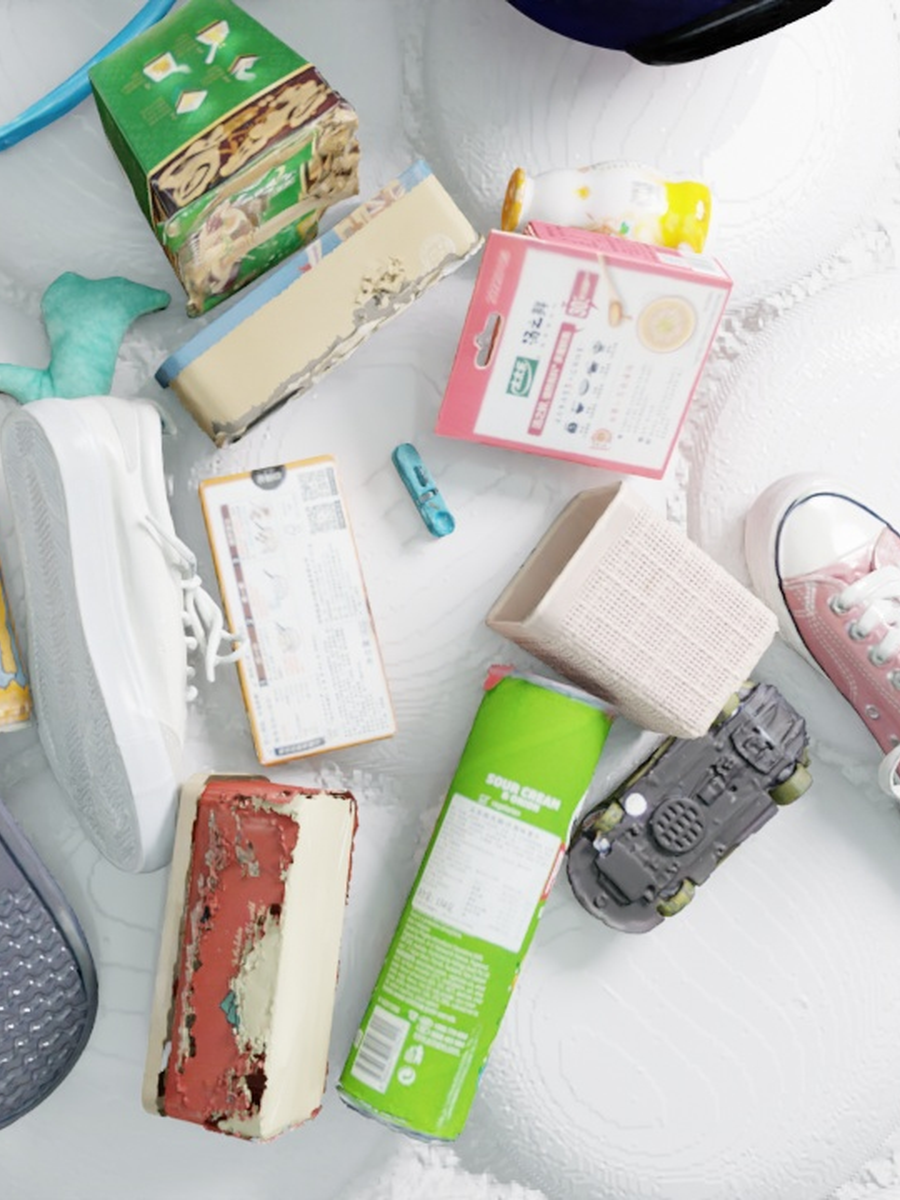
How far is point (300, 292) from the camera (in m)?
0.75
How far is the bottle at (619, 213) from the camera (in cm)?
81.0
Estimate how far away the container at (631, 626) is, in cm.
79.1
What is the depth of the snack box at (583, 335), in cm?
79.0
